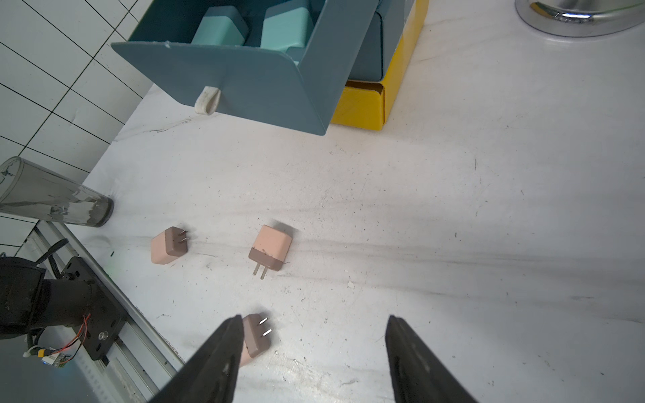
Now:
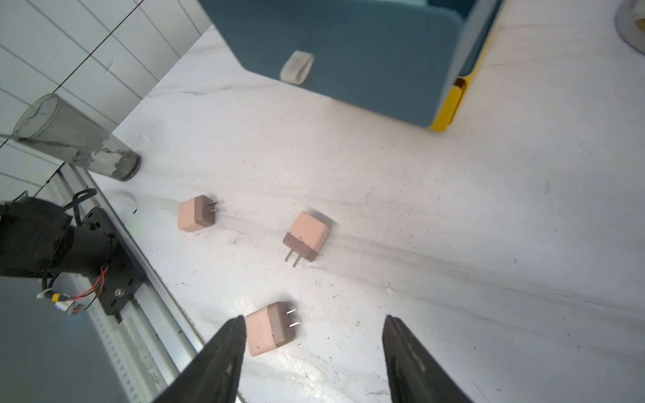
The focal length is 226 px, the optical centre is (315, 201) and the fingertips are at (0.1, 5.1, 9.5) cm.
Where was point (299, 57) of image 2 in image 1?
[207, 92]
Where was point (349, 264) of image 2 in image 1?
[313, 266]
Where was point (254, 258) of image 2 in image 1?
[227, 277]
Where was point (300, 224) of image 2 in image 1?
[262, 237]
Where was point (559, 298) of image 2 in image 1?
[496, 262]
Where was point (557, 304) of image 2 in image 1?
[494, 268]
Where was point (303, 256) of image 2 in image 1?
[268, 267]
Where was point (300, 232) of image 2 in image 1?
[262, 245]
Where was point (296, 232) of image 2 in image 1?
[259, 246]
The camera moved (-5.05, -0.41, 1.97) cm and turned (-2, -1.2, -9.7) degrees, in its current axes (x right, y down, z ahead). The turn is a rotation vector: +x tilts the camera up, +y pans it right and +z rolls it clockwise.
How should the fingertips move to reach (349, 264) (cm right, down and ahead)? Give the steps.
In image 1: (313, 266)
Lens distortion: small
Corrected for the turn = (313, 266) rotated by (2, 1.2, 9.7) degrees = (308, 257)
Parallax in x = 308 - 349 = -41 px
Pixels from centre = 308 - 315 = -7 px
Depth = (focal length * move right - pixels from centre * move ahead) / parallax = (226 * (-5.05) - (-7) * 1.97) / (-41) = (-1141.3 - (-13.79)) / (-41) = -1127.51 / (-41) = 27.5 cm
Right of the camera ≈ 4.2 cm
Down from the camera ≈ 7.2 cm
From the fingertips = (right, down, depth) - fingertips = (4.2, 7.2, 27.5) - (0.1, 5.1, 9.5) = (4.1, 2.1, 18.0) cm
Would closing now pinch that exact spot? no
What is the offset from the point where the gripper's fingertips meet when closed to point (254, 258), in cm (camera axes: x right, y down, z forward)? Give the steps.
In image 1: (227, 277)
Lens distortion: small
Corrected for the turn = (227, 277) rotated by (2, 1.2, 9.7) degrees = (223, 253)
Parallax in x = 223 - 254 = -31 px
Pixels from centre = 223 - 315 = -92 px
Depth = (focal length * move right - pixels from centre * move ahead) / parallax = (226 * (-5.05) - (-92) * 1.97) / (-31) = (-1141.3 - (-181.24)) / (-31) = -960.06 / (-31) = 31.0 cm
Right of the camera ≈ -8.3 cm
Down from the camera ≈ 7.2 cm
From the fingertips = (right, down, depth) - fingertips = (-8.3, 7.2, 31.0) - (0.1, 5.1, 9.5) = (-8.4, 2.1, 21.5) cm
Would closing now pinch that exact spot? no
